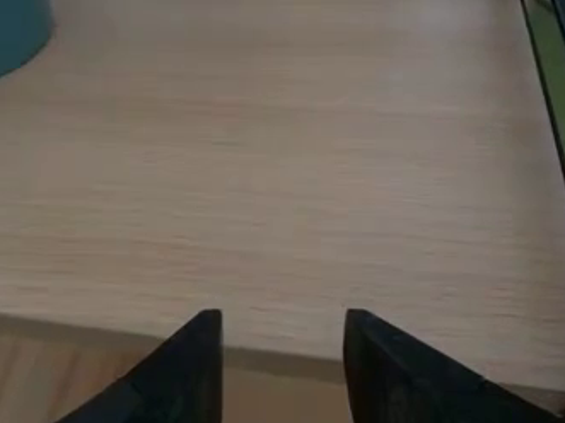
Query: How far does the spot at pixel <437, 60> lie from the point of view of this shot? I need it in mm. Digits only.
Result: 200
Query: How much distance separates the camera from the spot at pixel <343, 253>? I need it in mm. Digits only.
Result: 144
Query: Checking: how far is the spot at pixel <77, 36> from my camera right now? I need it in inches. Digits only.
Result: 8.6
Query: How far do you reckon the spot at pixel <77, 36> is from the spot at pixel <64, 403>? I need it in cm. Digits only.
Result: 17.4
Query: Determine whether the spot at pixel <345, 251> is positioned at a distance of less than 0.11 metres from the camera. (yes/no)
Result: no
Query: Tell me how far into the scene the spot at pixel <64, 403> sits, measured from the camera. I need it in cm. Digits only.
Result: 26.4
